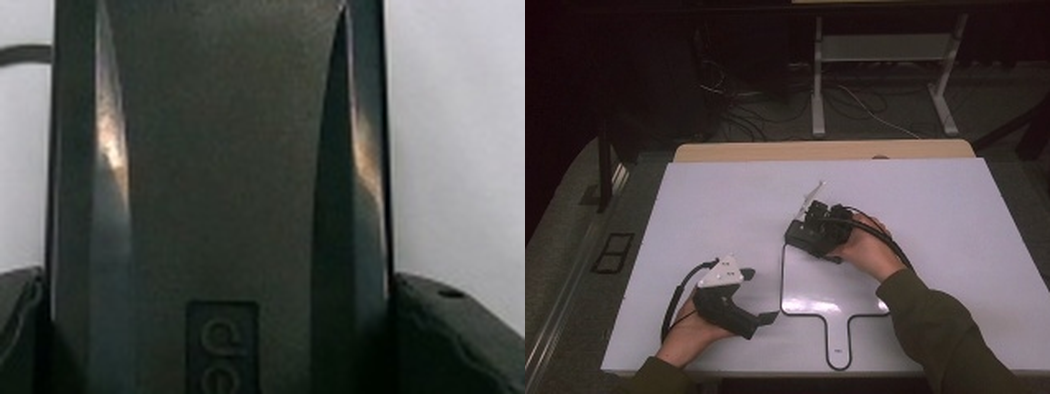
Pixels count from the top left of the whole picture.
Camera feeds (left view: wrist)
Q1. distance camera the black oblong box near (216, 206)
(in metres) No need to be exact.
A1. About 0.09 metres.

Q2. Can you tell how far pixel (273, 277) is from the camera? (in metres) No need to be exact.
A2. About 0.09 metres.

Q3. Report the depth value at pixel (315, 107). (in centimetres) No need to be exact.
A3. About 9 centimetres.

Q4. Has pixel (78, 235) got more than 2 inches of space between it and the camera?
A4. Yes.

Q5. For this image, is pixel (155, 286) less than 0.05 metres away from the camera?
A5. No.

